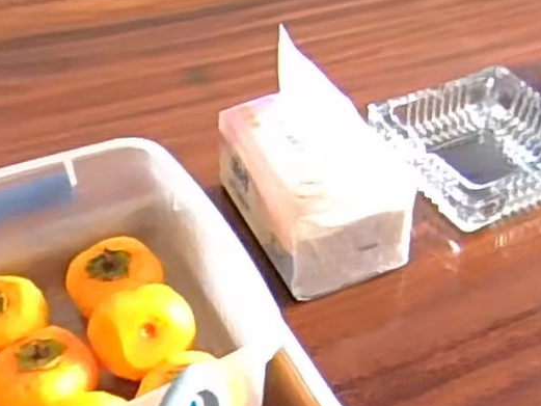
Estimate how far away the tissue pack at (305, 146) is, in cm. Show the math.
Edges: (277, 53), (408, 258)
Real size ≈ 18.5 cm
Size in the image = √((408 - 277)² + (258 - 53)²) = 243 px
Focal length ≈ 780 px
Distance from the camera = focal length · real size / size in the image = 780 · 18.5 / 243 = 59.4 cm
